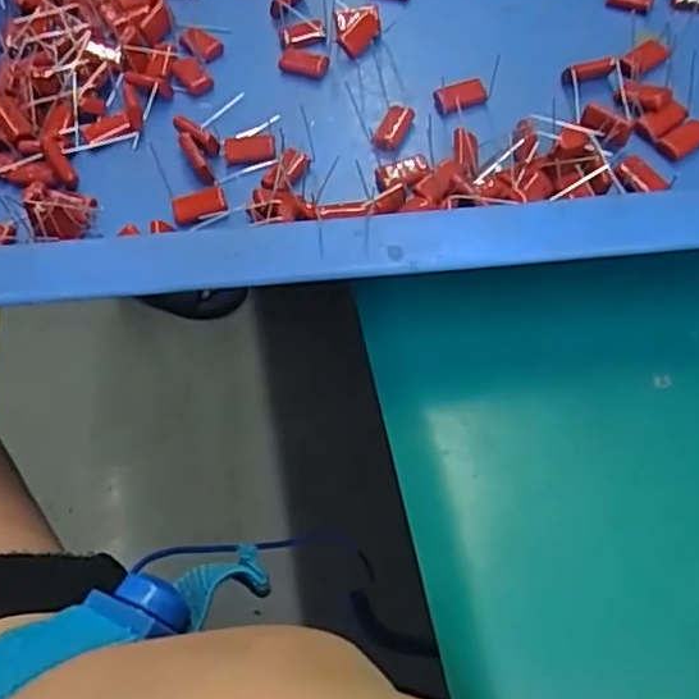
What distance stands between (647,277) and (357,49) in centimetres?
12.7

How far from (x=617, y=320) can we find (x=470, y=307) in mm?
39

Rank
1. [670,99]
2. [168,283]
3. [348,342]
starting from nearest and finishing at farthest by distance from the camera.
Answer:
[168,283], [670,99], [348,342]

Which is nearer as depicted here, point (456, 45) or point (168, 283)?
point (168, 283)

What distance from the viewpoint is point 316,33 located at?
0.255 meters

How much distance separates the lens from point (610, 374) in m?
0.192

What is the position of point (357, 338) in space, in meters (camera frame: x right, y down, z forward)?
(0.013, -0.017, 1.128)

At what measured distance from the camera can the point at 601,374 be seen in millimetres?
192

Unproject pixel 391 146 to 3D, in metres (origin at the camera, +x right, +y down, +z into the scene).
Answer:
(0.013, -0.065, 0.233)

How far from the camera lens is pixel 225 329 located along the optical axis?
3.767ft

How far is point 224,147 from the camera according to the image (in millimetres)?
233

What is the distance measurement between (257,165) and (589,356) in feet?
0.382

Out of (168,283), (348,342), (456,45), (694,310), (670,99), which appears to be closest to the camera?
(168,283)

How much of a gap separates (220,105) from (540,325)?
0.132m

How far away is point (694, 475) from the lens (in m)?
0.179

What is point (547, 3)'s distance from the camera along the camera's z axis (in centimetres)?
26.3

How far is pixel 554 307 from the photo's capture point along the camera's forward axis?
0.647 feet

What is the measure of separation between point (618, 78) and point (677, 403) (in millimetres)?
113

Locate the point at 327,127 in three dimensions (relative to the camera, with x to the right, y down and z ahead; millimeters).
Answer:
(-7, -72, 238)

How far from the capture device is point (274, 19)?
0.267 metres

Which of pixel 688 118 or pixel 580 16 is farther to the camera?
pixel 580 16

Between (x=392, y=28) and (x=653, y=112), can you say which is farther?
(x=392, y=28)

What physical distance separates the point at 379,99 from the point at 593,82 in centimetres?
7.0
